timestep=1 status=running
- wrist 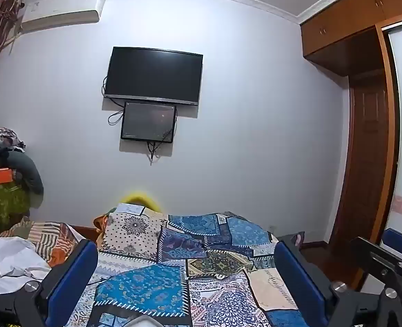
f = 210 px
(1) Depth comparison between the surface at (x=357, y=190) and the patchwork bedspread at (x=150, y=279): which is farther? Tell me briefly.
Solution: It would be the surface at (x=357, y=190).
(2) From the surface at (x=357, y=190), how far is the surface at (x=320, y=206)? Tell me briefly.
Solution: Straight line: 0.48m.
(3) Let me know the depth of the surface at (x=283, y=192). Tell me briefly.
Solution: Looks like 1.93m.
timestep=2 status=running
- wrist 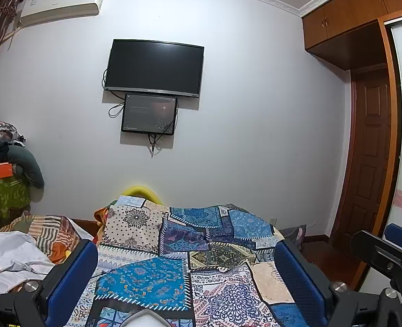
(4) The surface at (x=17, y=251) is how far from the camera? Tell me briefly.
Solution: It's about 0.59m away.
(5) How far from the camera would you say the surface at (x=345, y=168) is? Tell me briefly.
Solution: Estimated at 2.00m.
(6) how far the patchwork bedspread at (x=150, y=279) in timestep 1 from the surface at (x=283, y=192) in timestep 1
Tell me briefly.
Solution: The distance is about 1.71m.
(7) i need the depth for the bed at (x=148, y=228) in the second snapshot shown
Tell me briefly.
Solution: The camera is 0.79m from the bed at (x=148, y=228) in the second snapshot shown.
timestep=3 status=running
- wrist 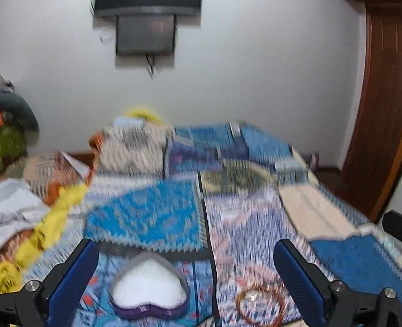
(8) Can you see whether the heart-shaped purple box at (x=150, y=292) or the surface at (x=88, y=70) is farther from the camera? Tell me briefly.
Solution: The surface at (x=88, y=70) is the farther one.
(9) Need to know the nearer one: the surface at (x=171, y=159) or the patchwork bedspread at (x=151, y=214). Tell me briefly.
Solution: the patchwork bedspread at (x=151, y=214)
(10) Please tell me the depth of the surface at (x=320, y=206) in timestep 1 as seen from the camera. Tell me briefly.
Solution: 2.08m, roughly.
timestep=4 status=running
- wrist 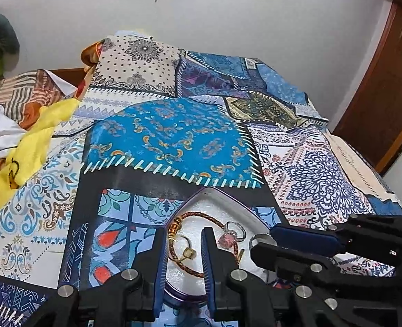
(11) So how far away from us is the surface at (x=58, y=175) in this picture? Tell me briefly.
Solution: The surface at (x=58, y=175) sits about 0.19m away.
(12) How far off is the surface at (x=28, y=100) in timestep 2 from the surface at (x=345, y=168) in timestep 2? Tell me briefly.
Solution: About 3.26m, straight-line.
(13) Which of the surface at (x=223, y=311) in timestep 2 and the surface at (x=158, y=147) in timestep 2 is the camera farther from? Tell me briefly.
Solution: It's the surface at (x=158, y=147) in timestep 2.
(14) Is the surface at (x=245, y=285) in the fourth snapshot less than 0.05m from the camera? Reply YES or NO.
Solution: NO.
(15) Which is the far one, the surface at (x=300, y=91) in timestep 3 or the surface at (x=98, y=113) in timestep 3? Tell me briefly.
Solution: I'd go with the surface at (x=300, y=91) in timestep 3.
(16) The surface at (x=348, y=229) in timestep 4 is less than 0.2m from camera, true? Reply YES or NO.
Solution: YES.
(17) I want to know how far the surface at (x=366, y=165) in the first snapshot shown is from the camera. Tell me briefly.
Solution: It's roughly 1.66m from the lens.
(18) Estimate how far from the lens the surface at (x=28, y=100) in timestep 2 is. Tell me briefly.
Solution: Its depth is about 1.35m.
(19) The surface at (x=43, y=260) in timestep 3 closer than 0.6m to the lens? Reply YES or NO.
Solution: YES.
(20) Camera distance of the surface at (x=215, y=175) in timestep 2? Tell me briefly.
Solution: The camera is 1.77m from the surface at (x=215, y=175) in timestep 2.
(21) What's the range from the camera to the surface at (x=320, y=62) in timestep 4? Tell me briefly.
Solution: About 1.54m.
